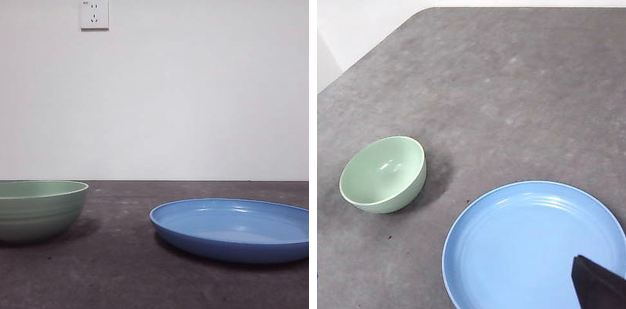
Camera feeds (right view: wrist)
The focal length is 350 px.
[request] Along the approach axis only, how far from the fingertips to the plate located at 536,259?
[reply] 23.7 cm.
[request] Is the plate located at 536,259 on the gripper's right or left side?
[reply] Right.
